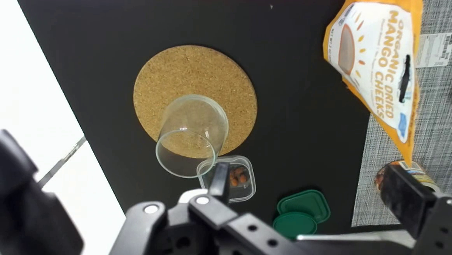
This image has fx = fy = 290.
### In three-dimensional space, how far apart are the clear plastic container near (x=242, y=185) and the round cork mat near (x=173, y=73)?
About 22.2 centimeters, straight-line.

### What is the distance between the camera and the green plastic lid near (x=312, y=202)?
Approximately 53.4 centimeters.

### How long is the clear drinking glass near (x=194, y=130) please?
It's about 12.4 centimeters long.

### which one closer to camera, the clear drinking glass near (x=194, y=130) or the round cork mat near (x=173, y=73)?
Looks like the clear drinking glass.

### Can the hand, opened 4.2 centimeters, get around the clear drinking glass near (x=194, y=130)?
no

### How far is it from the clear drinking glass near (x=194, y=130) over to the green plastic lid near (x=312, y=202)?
~29.6 centimeters

